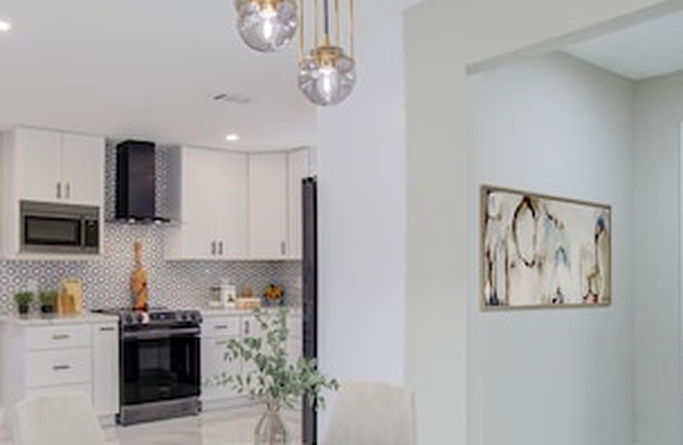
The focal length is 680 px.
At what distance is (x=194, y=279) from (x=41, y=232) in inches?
69.6

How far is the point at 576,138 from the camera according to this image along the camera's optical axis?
4183 mm

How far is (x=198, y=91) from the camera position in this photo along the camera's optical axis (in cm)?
458

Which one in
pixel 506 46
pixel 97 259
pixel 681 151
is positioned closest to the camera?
pixel 506 46

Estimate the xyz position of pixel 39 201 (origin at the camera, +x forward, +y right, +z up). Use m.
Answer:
(5.39, -2.53, 0.18)

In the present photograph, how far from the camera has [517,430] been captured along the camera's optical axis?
3.58 meters

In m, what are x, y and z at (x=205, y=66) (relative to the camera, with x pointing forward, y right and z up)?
(4.04, -0.83, 0.93)

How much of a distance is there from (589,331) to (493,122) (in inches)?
57.4

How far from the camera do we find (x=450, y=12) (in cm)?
311

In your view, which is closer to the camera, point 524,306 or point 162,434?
point 524,306

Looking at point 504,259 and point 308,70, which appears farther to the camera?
point 504,259

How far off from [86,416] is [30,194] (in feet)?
12.3

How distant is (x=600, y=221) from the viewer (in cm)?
434

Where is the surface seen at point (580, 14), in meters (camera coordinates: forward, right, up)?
(2.67, 0.84, 0.74)

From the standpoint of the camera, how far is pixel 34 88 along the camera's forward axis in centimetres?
434

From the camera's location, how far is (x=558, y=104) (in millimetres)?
4048

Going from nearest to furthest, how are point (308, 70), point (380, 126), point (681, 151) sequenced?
point (308, 70)
point (380, 126)
point (681, 151)

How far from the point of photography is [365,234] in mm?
3437

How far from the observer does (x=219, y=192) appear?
6.57 meters

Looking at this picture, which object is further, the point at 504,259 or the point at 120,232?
the point at 120,232

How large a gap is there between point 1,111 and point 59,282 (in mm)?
1703

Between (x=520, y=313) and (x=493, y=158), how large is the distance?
2.65 ft

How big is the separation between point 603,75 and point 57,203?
164 inches
